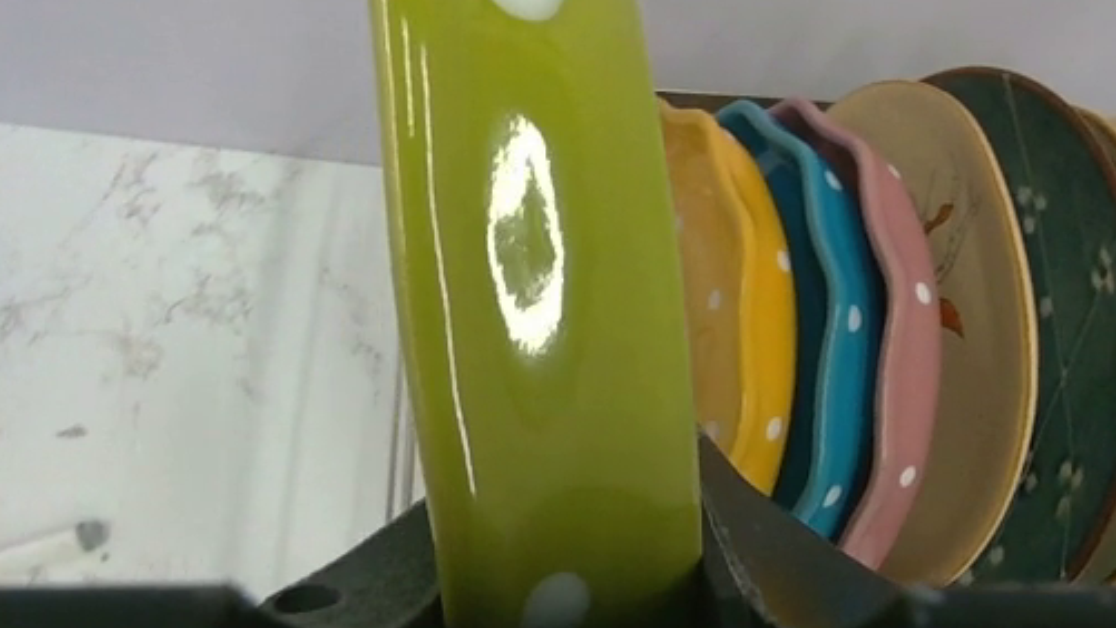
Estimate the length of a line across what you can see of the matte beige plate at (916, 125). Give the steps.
Real span: about 15.8 cm
Edges: (917, 82), (973, 562)
Span in the image = sqrt((973 - 917)^2 + (562 - 82)^2) = 483 px
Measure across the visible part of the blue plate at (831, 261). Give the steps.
Real span: about 11.7 cm
Edges: (790, 134), (846, 513)
Span in the image = sqrt((846 - 790)^2 + (513 - 134)^2) = 383 px
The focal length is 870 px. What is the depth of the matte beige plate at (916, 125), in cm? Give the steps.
Depth = focal length * real span / span in the image = 870 * 15.8 / 483 = 28.5 cm
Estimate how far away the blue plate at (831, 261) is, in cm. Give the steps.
Depth = focal length * real span / span in the image = 870 * 11.7 / 383 = 26.6 cm
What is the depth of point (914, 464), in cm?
24.6
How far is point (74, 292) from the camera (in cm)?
42.3
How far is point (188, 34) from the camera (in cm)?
41.1
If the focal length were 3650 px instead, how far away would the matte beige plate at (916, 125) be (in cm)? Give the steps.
Depth = focal length * real span / span in the image = 3650 * 15.8 / 483 = 119.4 cm
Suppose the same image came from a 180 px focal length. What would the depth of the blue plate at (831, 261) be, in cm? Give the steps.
Depth = focal length * real span / span in the image = 180 * 11.7 / 383 = 5.5 cm
